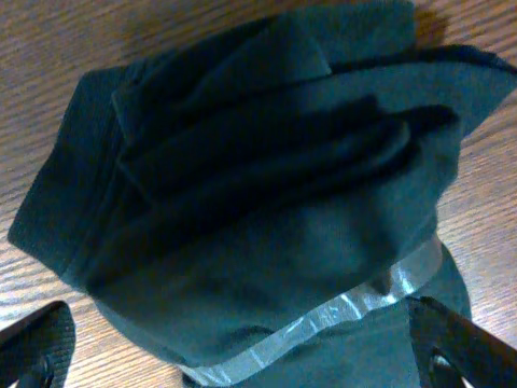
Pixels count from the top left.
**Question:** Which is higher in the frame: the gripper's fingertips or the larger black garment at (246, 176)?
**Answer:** The larger black garment at (246, 176).

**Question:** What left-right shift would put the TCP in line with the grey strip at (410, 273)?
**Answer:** 0.06 meters to the right.

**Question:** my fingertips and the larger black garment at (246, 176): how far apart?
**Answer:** approx 0.04 meters

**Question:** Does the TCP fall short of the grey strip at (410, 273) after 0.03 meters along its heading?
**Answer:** nope

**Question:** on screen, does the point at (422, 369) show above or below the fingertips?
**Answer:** Below.

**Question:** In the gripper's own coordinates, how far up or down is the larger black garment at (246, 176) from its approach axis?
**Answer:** 0.04 meters up.

